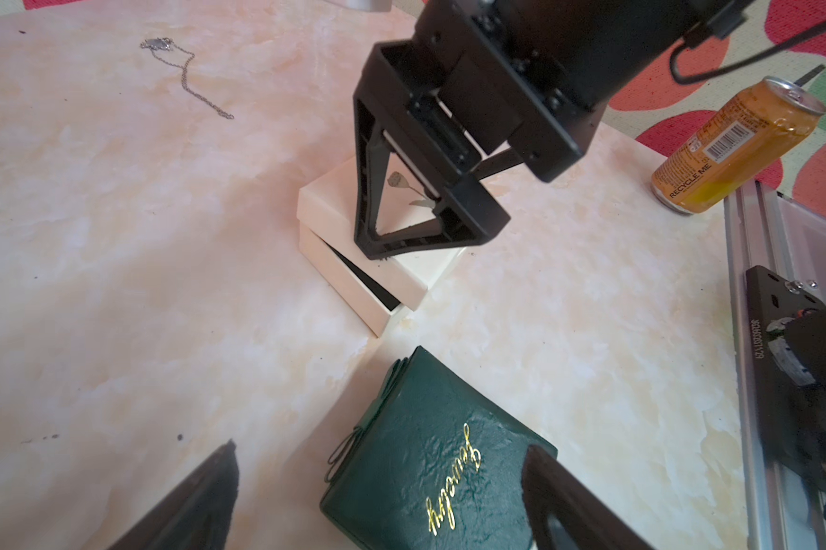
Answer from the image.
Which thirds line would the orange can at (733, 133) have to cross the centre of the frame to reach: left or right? Left.
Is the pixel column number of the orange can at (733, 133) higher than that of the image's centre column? Yes.
